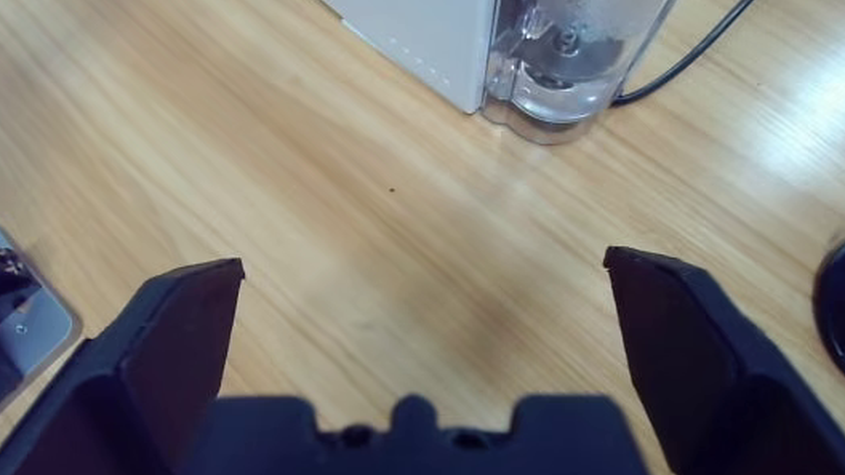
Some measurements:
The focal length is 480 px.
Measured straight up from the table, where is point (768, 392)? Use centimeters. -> Around 20.5 cm.
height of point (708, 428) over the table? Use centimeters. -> Around 19.5 cm.
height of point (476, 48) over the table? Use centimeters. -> Around 6.2 cm.
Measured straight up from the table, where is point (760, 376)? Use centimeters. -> Around 20.6 cm.
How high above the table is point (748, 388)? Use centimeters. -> Around 20.4 cm.
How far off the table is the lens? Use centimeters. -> Around 28.0 cm.
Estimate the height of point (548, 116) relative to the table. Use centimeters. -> Around 2.9 cm.
